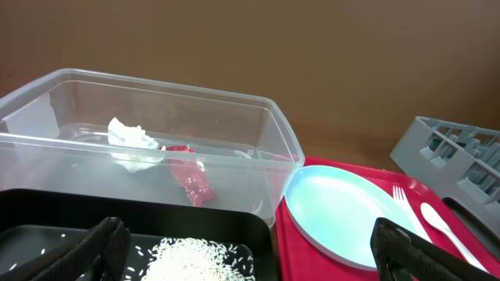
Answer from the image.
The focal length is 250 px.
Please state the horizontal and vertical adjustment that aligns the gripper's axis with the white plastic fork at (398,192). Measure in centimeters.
Aligning the claw with the white plastic fork at (398,192) in gripper coordinates takes 25.6 centimeters to the right and 20.0 centimeters down.
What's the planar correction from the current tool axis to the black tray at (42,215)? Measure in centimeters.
In the gripper's own frame, pointing the fingers straight at the black tray at (42,215) calls for a shift of 20.5 centimeters to the left and 10.2 centimeters down.
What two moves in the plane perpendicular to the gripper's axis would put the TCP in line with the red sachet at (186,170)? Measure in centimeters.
The in-plane displacement from the gripper axis to the red sachet at (186,170) amounts to 6.3 centimeters to the left and 6.4 centimeters down.
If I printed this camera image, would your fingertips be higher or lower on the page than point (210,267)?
In the camera image, the fingertips appear higher than point (210,267).
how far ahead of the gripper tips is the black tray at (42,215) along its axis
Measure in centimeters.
Still 11.8 centimeters.
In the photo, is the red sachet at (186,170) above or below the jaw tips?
In the photo, the red sachet at (186,170) is above the jaw tips.
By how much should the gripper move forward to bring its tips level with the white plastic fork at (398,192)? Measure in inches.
It's 11.1 inches.
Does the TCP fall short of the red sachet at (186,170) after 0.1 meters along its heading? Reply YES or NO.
YES.
